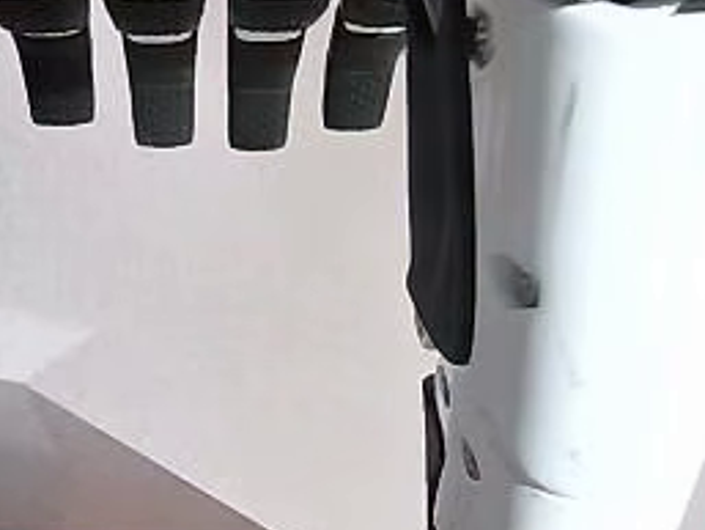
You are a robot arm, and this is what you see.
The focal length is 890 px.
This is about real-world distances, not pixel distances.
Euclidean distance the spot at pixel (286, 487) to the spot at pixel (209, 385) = 0.15m
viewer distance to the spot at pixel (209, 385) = 0.84m
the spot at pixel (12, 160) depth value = 0.69m
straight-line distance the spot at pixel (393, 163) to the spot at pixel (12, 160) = 0.49m
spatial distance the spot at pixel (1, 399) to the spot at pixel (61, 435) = 0.08m
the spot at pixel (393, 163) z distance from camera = 1.05m
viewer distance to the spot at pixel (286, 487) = 0.91m
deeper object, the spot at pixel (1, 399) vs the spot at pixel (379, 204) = the spot at pixel (379, 204)
